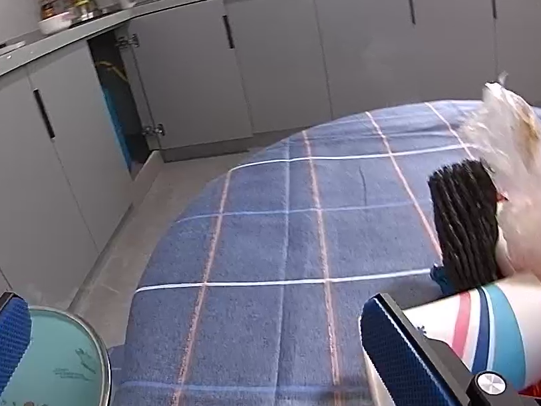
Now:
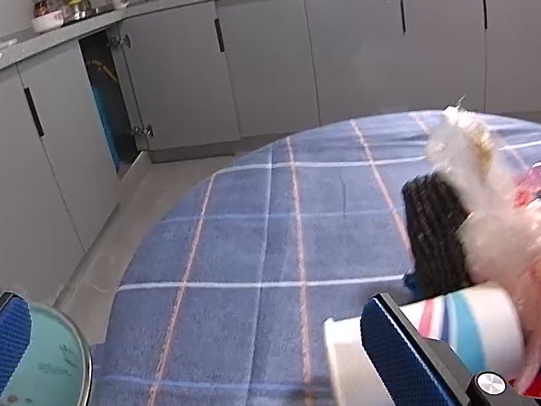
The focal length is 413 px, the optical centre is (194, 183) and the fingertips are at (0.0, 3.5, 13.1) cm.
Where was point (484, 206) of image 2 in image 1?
[530, 192]
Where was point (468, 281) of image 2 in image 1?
[498, 273]
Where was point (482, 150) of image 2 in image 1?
[531, 131]
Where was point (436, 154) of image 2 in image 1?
[476, 136]
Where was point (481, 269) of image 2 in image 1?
[517, 260]
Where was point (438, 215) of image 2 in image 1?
[468, 205]
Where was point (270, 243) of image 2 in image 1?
[291, 240]
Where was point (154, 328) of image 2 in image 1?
[175, 330]
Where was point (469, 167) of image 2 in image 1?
[515, 149]
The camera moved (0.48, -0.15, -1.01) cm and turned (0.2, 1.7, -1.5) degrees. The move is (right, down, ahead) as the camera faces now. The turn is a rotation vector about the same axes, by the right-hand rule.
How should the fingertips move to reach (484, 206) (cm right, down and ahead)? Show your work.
Match in image 1: (530, 192)
Lens distortion: too large to triangulate
Estimated depth ≈ 15.2 cm
Right of the camera ≈ 13.0 cm
Down from the camera ≈ 1.0 cm
Offset = (right, down, depth) - fingertips = (13.0, 1.0, 15.2) - (0.0, 3.5, 13.1) = (13.0, -2.5, 2.1) cm
Between the fingers? no
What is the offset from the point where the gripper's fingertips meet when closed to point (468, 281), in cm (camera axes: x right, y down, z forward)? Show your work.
Match in image 1: (498, 273)
Lens distortion: too large to triangulate
Estimated depth ≈ 16.7 cm
Right of the camera ≈ 13.5 cm
Down from the camera ≈ 4.8 cm
Offset = (right, down, depth) - fingertips = (13.5, 4.8, 16.7) - (0.0, 3.5, 13.1) = (13.5, 1.3, 3.6) cm
Between the fingers? no
